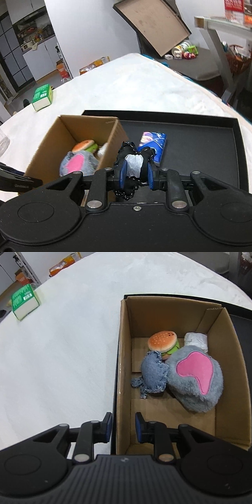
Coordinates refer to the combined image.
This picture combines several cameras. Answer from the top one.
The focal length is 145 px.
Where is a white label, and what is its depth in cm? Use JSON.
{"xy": [134, 167], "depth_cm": 13.1}
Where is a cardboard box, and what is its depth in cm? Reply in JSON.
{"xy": [48, 143], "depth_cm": 24.3}
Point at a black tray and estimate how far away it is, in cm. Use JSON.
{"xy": [201, 139], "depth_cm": 27.6}
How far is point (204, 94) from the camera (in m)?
0.357
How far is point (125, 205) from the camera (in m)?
0.062
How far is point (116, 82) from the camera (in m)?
0.517
